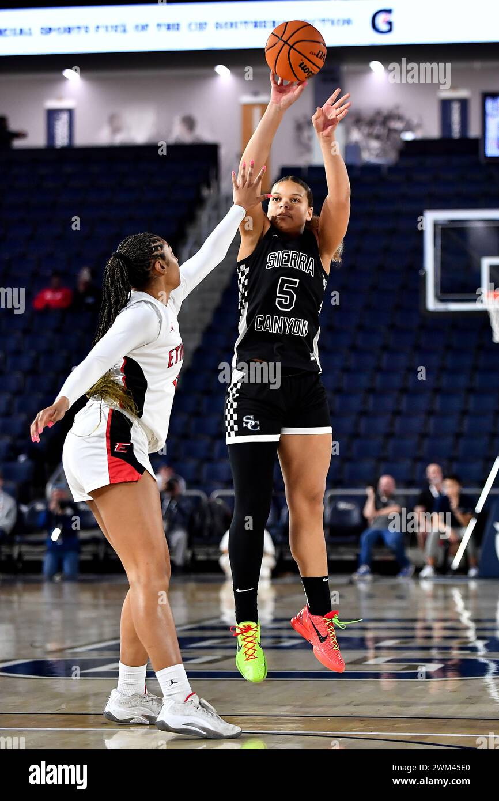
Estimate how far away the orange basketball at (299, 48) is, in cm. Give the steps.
Opposite edges: (295, 20), (295, 82)
True size ≈ 26.2 cm
Size in pixels = 82 - 20 = 62 px
Focal length ≈ 1060 px
Distance = focal length * true size / size in pixels = 1060 * 26.2 / 62 = 447.9 cm
